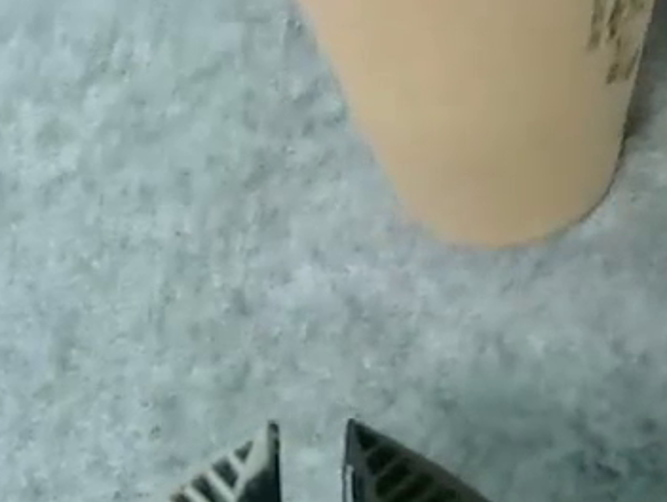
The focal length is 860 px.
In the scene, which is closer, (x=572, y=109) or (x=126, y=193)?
(x=572, y=109)

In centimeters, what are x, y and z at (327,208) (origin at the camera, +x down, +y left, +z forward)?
(-1.0, 0.1, 19.4)

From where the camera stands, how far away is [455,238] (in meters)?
0.180

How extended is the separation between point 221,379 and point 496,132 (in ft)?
0.268

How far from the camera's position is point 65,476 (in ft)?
0.601

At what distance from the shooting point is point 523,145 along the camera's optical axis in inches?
5.65

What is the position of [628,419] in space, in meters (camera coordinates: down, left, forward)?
(0.032, -0.056, 0.162)

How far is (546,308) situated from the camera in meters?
0.173

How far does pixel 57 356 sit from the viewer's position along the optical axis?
19.5 centimetres

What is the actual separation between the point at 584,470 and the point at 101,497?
9.8 centimetres

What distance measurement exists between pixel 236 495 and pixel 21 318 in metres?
0.111

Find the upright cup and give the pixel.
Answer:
[472, 52]

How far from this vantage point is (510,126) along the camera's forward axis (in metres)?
0.138

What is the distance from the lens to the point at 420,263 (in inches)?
7.21

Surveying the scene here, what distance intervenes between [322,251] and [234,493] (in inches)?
3.45

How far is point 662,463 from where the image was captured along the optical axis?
0.158 metres

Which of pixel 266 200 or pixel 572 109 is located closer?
pixel 572 109
